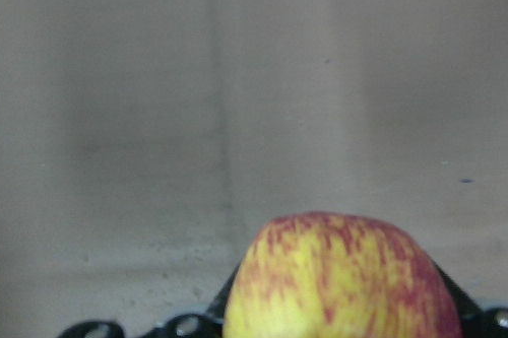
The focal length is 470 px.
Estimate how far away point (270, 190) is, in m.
0.306
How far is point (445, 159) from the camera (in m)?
0.302
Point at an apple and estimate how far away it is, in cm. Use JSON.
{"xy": [324, 280], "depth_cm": 10.7}
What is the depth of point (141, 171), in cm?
30.6
